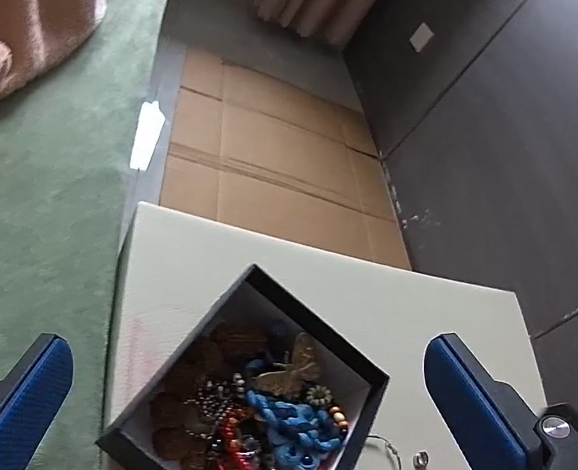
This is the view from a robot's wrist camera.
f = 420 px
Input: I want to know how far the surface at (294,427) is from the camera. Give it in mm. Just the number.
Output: 199
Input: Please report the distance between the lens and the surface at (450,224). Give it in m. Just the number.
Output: 1.045
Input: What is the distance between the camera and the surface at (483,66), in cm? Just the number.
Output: 101.7
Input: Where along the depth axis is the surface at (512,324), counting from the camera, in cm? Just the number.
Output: 43.1
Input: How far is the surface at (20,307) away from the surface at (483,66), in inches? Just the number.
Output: 46.7
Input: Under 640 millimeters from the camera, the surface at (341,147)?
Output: No
